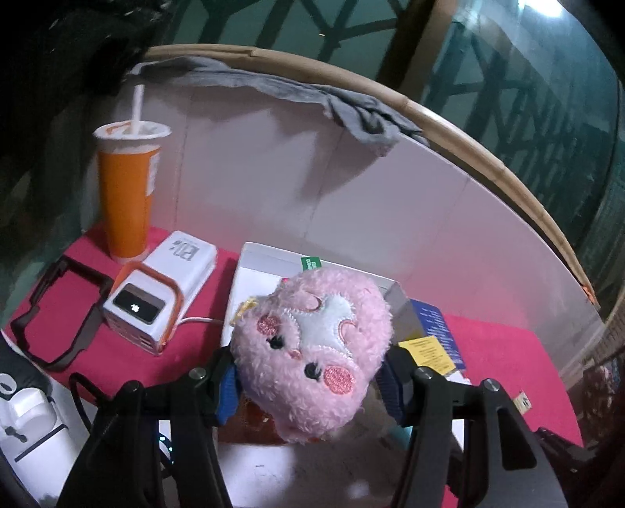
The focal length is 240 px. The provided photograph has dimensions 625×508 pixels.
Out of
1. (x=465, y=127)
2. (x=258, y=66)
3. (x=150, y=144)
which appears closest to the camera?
(x=150, y=144)

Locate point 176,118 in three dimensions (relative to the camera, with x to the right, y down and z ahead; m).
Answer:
(-0.170, -0.183, 0.229)

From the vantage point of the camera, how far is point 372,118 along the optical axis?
0.235m

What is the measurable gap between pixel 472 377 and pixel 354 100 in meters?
0.448

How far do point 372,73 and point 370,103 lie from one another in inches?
7.54

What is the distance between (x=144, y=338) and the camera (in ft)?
0.540

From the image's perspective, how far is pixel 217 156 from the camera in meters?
0.264

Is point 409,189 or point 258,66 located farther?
point 409,189

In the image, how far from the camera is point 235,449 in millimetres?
142

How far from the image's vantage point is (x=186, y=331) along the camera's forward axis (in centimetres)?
21.6

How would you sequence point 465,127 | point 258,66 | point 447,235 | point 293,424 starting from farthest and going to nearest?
1. point 465,127
2. point 447,235
3. point 258,66
4. point 293,424

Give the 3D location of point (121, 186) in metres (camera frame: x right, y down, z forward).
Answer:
(-0.189, -0.076, 0.176)

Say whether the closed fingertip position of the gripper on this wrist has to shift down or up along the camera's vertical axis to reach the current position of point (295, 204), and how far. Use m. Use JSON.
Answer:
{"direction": "up", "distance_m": 0.109}

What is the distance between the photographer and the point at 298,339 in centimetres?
7.7

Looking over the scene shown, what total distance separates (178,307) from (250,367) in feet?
0.513

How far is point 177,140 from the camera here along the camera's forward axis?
24.6 cm

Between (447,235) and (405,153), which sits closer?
(405,153)

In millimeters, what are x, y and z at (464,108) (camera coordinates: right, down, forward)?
(362, -364, 393)

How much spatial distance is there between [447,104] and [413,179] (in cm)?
33.0

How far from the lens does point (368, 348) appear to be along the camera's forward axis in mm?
80

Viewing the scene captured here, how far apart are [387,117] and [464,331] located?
16.21 inches

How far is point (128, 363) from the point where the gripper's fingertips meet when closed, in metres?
0.181

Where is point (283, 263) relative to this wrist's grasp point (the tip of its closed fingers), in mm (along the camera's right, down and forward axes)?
(-37, -33, 196)

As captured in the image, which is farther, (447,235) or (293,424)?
(447,235)

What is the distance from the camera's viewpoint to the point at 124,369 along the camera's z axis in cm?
15.3

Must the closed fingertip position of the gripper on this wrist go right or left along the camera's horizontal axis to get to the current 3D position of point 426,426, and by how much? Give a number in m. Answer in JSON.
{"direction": "right", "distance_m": 0.032}
